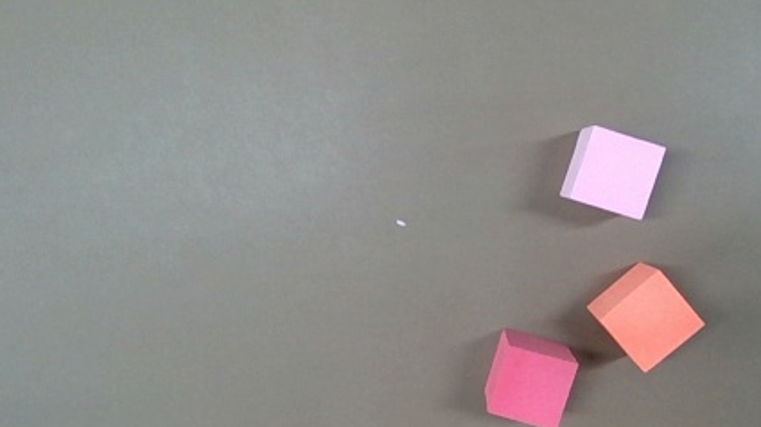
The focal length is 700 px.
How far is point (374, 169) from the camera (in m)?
0.61
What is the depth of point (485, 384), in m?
0.63
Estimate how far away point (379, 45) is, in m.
0.60
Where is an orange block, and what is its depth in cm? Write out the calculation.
Location: (643, 309)
Opposite edges: (618, 282), (674, 349)
Span in pixels = sqrt((674 - 618)^2 + (349 - 282)^2) = 87 px
True span: about 7.1 cm
Distance = focal length * true span / span in pixels = 700 * 7.1 / 87 = 57.1 cm
